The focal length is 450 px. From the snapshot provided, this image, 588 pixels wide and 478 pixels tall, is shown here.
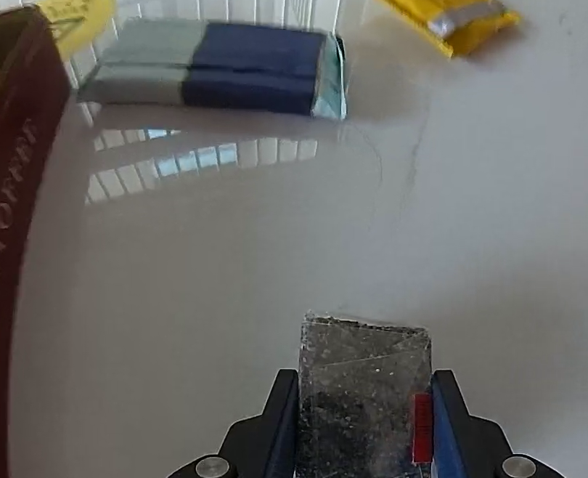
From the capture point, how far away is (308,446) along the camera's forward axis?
0.10 metres

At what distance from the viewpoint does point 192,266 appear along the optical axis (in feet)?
0.52

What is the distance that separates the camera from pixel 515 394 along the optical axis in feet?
0.46

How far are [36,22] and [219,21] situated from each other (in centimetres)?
9.0

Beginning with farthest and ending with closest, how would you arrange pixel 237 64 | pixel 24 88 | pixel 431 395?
1. pixel 237 64
2. pixel 24 88
3. pixel 431 395

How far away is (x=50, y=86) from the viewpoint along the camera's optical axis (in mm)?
175

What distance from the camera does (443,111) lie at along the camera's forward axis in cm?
20.4

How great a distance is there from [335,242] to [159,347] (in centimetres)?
7.4

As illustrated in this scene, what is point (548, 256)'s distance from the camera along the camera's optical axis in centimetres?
16.8

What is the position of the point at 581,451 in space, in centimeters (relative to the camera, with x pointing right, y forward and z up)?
(10.6, 12.8, -8.0)

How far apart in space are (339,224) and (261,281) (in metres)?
0.04

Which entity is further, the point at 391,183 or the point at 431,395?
the point at 391,183

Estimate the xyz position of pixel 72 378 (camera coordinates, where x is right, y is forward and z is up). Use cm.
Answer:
(-8.0, 13.8, -4.7)

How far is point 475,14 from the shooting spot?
22.5 cm

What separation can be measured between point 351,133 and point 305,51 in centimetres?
4.5

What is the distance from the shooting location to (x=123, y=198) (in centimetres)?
17.3

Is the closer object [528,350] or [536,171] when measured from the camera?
[528,350]

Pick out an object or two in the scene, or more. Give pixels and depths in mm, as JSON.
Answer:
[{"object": "blue-and-grey pack", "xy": [223, 72], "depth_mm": 187}, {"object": "yellow packet", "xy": [445, 6], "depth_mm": 219}]
